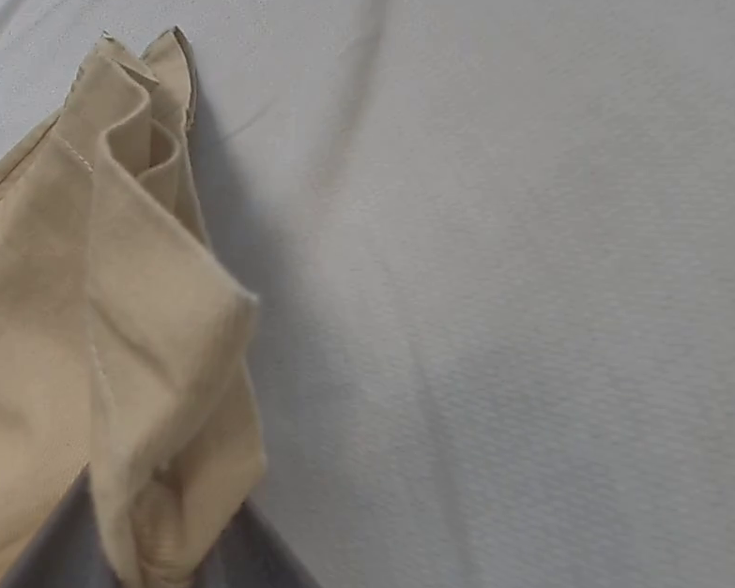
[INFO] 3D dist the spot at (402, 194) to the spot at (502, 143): 3cm.
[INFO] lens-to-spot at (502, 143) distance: 13cm.
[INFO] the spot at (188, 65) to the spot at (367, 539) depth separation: 8cm.
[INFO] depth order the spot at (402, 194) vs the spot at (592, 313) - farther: The spot at (402, 194).
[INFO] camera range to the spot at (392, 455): 12cm.
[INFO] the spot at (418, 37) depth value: 16cm.
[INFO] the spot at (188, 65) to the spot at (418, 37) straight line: 10cm.
